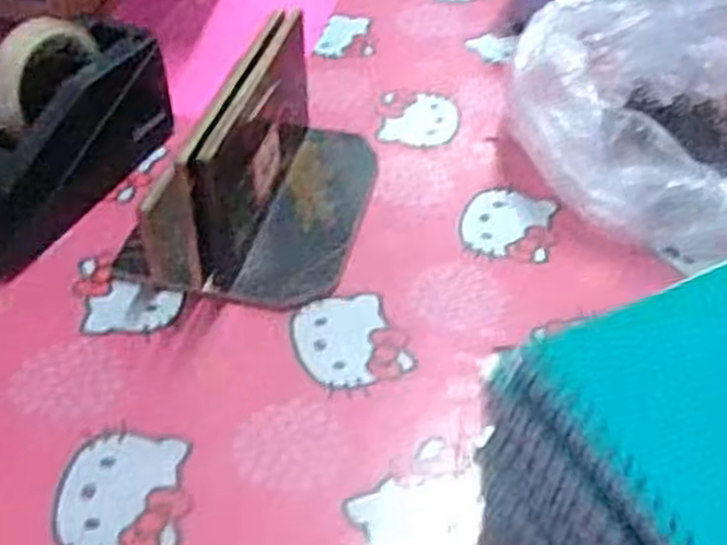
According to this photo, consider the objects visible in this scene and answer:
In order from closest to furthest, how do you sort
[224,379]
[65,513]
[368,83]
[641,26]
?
[65,513] < [224,379] < [641,26] < [368,83]

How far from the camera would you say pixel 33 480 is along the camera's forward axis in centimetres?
51.5

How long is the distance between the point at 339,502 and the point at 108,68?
37.3cm

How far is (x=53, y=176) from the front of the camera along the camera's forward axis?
0.65 m

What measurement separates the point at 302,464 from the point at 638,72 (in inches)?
17.38

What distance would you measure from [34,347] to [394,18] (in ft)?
1.67

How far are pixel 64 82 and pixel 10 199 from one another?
9.7cm

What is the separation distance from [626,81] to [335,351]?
1.162 feet

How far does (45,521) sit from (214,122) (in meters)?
0.26

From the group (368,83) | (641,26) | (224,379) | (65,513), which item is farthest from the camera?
(368,83)

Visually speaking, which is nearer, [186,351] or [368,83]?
[186,351]

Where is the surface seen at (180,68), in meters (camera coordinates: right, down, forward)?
(-0.171, -0.191, 0.824)

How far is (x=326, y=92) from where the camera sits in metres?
0.80

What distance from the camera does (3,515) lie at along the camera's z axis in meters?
0.50

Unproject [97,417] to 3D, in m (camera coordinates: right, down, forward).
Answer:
(-0.162, 0.089, 0.549)

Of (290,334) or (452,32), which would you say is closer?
(290,334)

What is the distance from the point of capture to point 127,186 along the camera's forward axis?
70.0cm

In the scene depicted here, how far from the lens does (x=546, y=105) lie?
2.147 ft

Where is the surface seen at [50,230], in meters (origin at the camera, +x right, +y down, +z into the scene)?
(-0.228, -0.031, 0.651)

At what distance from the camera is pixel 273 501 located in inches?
19.96

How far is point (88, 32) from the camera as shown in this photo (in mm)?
675

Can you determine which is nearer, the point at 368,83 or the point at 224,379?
the point at 224,379

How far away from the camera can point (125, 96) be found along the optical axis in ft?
2.25
